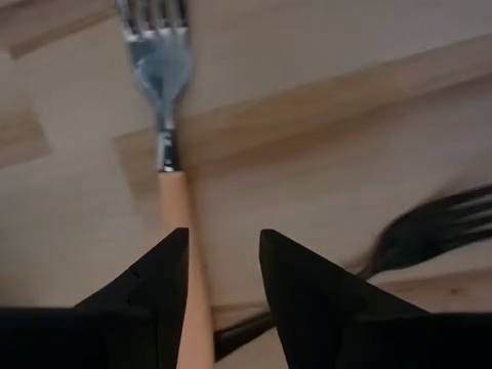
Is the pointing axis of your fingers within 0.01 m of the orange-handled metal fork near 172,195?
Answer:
no
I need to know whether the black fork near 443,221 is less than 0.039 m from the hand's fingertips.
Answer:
no
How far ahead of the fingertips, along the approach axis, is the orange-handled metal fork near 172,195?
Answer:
0.040 m
